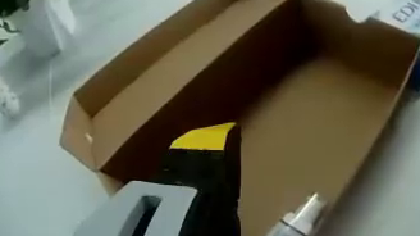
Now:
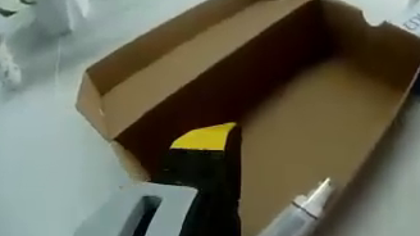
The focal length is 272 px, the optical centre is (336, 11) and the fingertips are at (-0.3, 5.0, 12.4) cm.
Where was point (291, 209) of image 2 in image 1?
[280, 227]
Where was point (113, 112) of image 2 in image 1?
[100, 137]
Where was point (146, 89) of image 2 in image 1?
[133, 107]
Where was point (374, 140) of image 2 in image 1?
[368, 145]
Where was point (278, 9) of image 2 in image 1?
[258, 8]
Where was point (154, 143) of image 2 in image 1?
[143, 164]
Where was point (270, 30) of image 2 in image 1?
[252, 31]
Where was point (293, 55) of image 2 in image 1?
[277, 58]
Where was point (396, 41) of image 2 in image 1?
[383, 38]
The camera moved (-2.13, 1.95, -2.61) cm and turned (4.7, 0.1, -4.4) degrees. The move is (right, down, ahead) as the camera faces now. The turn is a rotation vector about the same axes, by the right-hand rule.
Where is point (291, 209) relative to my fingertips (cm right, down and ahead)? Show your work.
Same point in image 1: (280, 227)
Lens distortion: too large to triangulate
Estimated depth ≈ 18.0 cm
Right of the camera ≈ -3.8 cm
Down from the camera ≈ 16.4 cm
From the fingertips = (right, down, depth) - fingertips = (-3.8, 16.4, 18.0) - (-0.3, 5.0, 12.4) = (-3.5, 11.4, 5.6) cm
Between the fingers? no
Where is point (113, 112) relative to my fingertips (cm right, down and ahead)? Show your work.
Same point in image 1: (100, 137)
Lens distortion: too large to triangulate
Estimated depth ≈ 19.4 cm
Right of the camera ≈ -23.0 cm
Down from the camera ≈ 10.3 cm
From the fingertips = (right, down, depth) - fingertips = (-23.0, 10.3, 19.4) - (-0.3, 5.0, 12.4) = (-22.7, 5.3, 7.0) cm
Between the fingers? no
